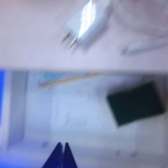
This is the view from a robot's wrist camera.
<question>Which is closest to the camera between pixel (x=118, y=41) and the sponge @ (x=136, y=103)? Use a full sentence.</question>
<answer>In the comparison between pixel (x=118, y=41) and the sponge @ (x=136, y=103), the closer to the camera is pixel (x=118, y=41).</answer>
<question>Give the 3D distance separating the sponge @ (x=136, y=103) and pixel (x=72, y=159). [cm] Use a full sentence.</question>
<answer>In the real scene, the sponge @ (x=136, y=103) and pixel (x=72, y=159) are separated by 28.7 cm, point to point.</answer>
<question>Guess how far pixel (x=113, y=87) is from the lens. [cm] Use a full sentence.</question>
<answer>Looking through the camera, pixel (x=113, y=87) is about 37.3 cm away.</answer>
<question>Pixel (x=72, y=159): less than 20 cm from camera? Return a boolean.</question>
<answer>true</answer>
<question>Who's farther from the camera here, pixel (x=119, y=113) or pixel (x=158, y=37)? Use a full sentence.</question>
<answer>Given pixel (x=119, y=113) and pixel (x=158, y=37), the farther one from the lens is pixel (x=119, y=113).</answer>
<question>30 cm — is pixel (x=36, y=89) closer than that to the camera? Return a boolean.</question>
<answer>false</answer>
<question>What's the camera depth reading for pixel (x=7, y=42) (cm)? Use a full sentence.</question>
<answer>Pixel (x=7, y=42) has a depth from the camera of 23.2 cm.</answer>
